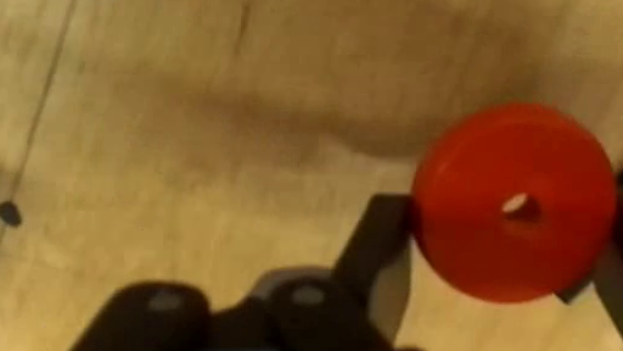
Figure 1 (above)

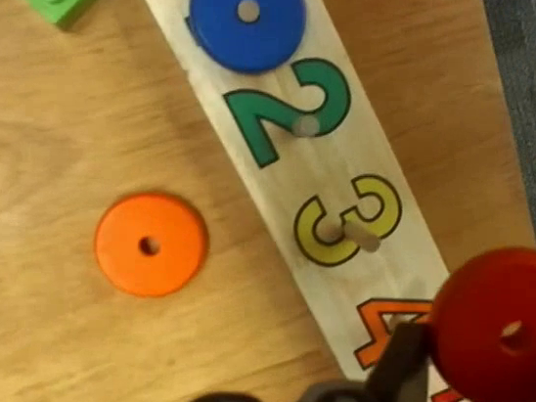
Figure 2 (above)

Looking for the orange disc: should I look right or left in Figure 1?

Right.

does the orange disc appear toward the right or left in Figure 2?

Left.

